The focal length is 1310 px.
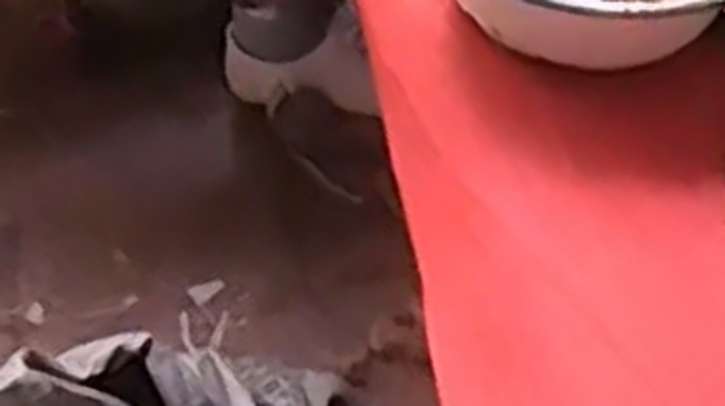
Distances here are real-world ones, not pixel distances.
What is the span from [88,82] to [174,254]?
258 millimetres

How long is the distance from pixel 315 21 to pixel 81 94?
276 millimetres

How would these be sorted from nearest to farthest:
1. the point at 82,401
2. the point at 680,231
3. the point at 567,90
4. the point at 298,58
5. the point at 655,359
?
the point at 655,359 → the point at 680,231 → the point at 567,90 → the point at 82,401 → the point at 298,58

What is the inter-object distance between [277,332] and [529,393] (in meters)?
0.629

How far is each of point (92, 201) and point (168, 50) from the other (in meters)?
0.203

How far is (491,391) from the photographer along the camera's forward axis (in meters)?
0.469

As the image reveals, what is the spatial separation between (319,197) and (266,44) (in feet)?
0.461

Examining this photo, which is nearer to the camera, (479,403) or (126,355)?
(479,403)

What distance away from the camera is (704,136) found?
0.552 m

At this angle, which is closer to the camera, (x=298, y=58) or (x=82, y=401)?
(x=82, y=401)

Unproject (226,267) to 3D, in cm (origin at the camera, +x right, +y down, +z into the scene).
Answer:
(-11.1, 5.3, 111.0)

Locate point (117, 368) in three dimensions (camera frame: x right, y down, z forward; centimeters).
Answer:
(-13.9, 9.4, 77.8)

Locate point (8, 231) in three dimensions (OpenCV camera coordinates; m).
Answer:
(-0.294, 0.023, 1.147)

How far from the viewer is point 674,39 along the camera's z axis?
0.588 metres

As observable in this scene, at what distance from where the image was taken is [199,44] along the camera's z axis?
129.3cm

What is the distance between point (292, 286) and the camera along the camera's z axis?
3.591 feet

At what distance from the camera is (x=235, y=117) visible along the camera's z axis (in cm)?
123.2

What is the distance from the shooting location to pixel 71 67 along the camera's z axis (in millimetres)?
1298

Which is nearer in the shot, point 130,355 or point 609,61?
point 609,61

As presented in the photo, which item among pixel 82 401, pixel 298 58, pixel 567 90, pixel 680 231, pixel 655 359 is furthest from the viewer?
pixel 298 58

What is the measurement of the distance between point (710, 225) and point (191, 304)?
2.064 feet

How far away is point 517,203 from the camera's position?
20.81 inches

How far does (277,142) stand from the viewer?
1178 mm
